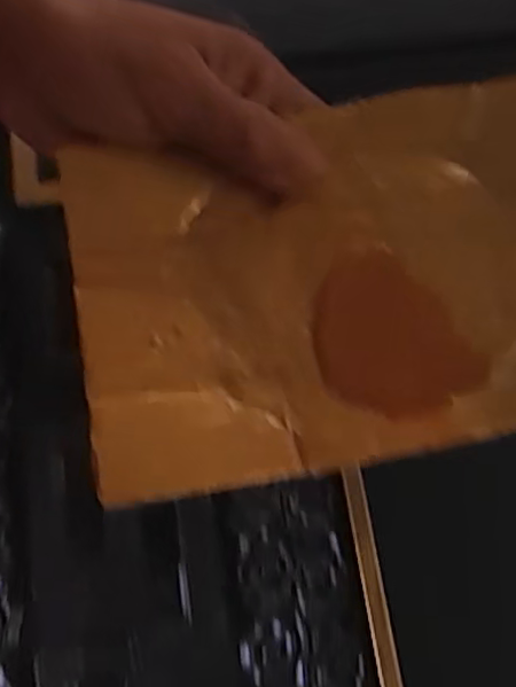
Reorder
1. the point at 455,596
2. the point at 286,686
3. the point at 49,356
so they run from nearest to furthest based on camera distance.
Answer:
1. the point at 286,686
2. the point at 49,356
3. the point at 455,596

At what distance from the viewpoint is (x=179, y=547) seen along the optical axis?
38.7cm

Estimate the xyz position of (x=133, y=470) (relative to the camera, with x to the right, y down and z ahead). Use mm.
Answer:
(-33, 34, 191)

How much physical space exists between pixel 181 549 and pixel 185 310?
0.700 feet

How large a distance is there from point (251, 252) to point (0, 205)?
28.1 cm

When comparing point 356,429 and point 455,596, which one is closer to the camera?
point 356,429

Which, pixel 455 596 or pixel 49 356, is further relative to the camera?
pixel 455 596

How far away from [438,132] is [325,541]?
0.794ft

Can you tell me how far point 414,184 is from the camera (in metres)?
0.222

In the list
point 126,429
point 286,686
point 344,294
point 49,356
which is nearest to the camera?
point 126,429

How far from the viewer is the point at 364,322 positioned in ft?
0.701

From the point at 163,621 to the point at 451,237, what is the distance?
10.32 inches

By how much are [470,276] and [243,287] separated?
0.071 metres

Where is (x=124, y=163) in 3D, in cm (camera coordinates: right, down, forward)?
(-4.2, -5.6, 22.0)

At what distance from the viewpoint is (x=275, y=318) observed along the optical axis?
0.214m

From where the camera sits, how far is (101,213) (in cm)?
21.9

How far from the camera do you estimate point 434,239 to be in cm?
22.0

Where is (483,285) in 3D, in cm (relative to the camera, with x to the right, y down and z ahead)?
(7.0, -1.8, 21.5)

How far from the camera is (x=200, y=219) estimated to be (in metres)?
0.222

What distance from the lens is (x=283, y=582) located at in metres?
0.379

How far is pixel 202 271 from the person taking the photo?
8.57 inches

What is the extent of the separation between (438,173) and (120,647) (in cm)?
28.9

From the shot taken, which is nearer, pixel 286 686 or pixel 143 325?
pixel 143 325
